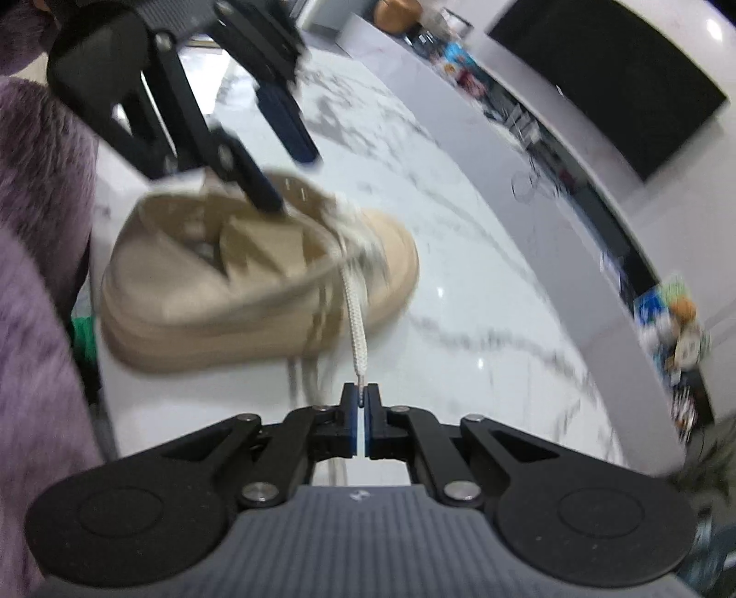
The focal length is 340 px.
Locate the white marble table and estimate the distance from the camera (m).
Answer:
(483, 258), 0.476 m

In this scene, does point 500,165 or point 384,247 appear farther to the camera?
point 500,165

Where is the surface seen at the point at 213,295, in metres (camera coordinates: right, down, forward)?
(-0.081, -0.008, 0.177)

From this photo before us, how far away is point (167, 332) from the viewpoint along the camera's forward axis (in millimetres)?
177

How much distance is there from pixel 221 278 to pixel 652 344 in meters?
1.673

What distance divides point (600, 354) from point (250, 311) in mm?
1570

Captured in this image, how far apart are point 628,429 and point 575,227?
0.967 meters

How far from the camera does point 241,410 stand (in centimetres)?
22.0

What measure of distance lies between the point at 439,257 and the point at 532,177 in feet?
4.223

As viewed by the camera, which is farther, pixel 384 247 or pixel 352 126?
pixel 352 126

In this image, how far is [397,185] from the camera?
1.520 feet

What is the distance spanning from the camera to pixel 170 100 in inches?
4.45

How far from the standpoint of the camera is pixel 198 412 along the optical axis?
0.204m

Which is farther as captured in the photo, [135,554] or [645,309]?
[645,309]

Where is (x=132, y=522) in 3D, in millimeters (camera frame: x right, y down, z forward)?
(-37, 34, 38)

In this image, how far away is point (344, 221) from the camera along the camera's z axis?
0.232 metres

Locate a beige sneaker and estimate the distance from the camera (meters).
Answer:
[207, 295], 0.176 meters

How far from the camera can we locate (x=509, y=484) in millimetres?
55

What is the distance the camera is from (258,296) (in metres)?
0.187

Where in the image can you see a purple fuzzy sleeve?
(32, 230)
